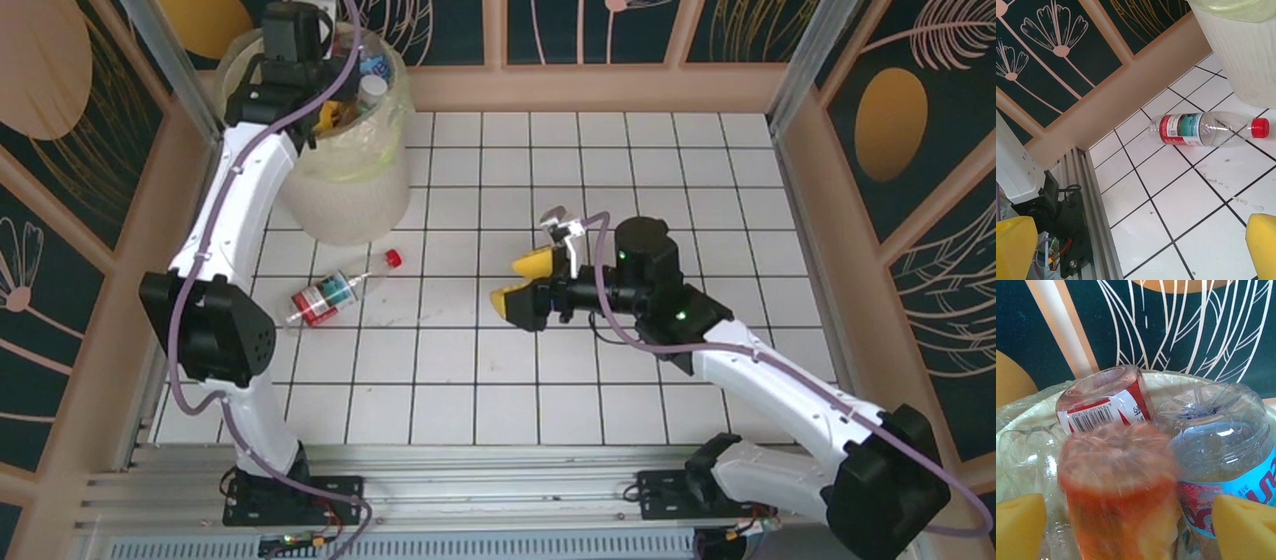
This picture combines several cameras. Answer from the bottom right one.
To aim at the red-labelled bottle @ <1104, 404>, where should the TCP go, across and up or down? A rough figure will do.

left by 15 millimetres, then up by 16 millimetres

how far left-right is the blue-labelled bottle @ <1231, 461> relative to the hand
A rough figure will do.

right by 58 millimetres

If the gripper moves 67 millimetres in the direction it points, is it still short of the blue-labelled bottle @ <1231, 461>, or not? Write 1 for yes and 0 for no.

0

How far in front of the tool tip does the red-labelled bottle @ <1104, 404> sit along the tool axis, ignoring sideways offset? A rough figure will do.

67 millimetres

